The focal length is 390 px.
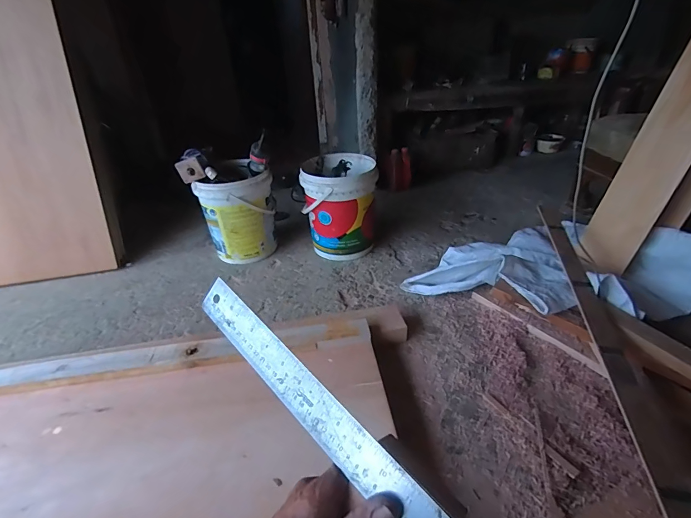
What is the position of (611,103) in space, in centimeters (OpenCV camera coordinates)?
(110.3, -64.6, 160.2)

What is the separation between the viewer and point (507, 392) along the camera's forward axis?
100.8cm

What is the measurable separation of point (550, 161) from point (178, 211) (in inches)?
86.01

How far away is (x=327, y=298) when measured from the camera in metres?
1.408

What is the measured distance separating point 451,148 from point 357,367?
1609mm

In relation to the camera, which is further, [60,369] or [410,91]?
[410,91]

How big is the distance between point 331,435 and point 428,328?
947 mm

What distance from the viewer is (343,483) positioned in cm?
31.0

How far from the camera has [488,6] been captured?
7.385 ft

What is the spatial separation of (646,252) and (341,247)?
1049 millimetres

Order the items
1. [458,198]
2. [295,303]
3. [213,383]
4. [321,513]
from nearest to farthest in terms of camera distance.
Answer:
[321,513] → [213,383] → [295,303] → [458,198]

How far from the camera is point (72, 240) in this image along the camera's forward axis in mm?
1613

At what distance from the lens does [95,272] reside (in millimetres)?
1614

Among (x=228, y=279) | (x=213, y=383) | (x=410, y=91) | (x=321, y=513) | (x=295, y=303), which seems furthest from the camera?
(x=410, y=91)

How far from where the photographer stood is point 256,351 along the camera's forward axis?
1.238 feet

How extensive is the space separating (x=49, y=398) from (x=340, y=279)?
94.1 centimetres

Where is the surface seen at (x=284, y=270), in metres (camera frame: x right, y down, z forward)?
(-0.253, 0.047, 1.599)

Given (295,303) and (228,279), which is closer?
(295,303)

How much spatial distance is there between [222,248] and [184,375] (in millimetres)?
702

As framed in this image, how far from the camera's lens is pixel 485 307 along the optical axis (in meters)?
1.286

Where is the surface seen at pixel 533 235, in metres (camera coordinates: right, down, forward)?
(0.757, -0.093, 1.555)

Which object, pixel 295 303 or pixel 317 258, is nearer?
pixel 295 303

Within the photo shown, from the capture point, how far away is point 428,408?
985 mm
